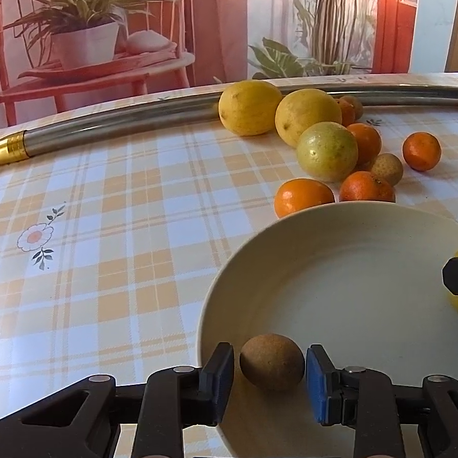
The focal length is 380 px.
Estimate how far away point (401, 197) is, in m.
0.29
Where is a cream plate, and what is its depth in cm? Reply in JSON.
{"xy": [357, 274], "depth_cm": 22.2}
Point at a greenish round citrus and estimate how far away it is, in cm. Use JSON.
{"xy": [326, 151], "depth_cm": 27.1}
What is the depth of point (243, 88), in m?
0.32
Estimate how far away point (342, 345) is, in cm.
18.9
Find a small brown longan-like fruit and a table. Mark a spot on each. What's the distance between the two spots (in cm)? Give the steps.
Small brown longan-like fruit: at (273, 362), depth ≈ 15.1 cm
Table: at (70, 243), depth ≈ 24.8 cm
Gap across the image ≈ 15.2 cm
Depth gap = 24.8 - 15.1 = 9.7 cm
Distance = √(gap across the image² + depth gap²) = √(15.2² + 9.7²) = 18.0 cm
